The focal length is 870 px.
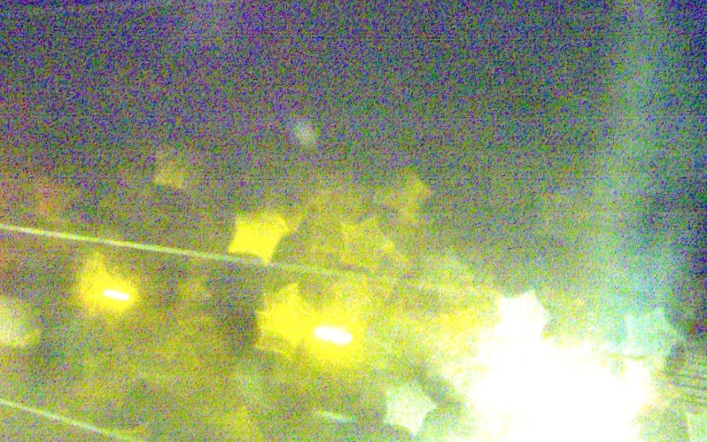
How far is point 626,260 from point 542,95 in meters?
1.40

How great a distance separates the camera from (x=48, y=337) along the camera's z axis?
937 cm

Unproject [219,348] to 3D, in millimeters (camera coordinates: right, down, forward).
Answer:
(-1265, 1160, 8195)

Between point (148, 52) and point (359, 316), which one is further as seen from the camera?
point (148, 52)

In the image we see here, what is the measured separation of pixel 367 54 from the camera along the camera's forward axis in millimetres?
7724

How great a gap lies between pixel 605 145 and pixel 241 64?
3684 millimetres

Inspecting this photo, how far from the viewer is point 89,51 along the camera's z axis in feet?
31.3

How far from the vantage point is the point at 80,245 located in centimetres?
928

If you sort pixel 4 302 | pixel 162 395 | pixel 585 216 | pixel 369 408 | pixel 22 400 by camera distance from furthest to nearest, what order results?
pixel 4 302 > pixel 162 395 > pixel 22 400 > pixel 369 408 > pixel 585 216

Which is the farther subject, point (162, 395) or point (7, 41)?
point (7, 41)

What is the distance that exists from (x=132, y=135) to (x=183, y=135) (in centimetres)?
68

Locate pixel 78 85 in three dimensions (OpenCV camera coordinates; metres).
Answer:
(-2.98, -1.40, 9.61)

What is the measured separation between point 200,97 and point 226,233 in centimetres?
137

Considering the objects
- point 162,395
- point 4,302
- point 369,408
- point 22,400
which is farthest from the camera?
point 4,302

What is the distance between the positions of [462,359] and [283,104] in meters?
2.85

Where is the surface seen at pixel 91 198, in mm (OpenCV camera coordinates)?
(-2755, -214, 9276)

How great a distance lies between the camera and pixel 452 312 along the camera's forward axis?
272 inches

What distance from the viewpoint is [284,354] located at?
776cm

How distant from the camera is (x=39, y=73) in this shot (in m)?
10.0

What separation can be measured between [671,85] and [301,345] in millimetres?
3787

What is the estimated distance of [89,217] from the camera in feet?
30.3

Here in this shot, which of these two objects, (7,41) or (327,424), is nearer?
(327,424)

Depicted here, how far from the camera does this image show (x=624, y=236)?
249 inches
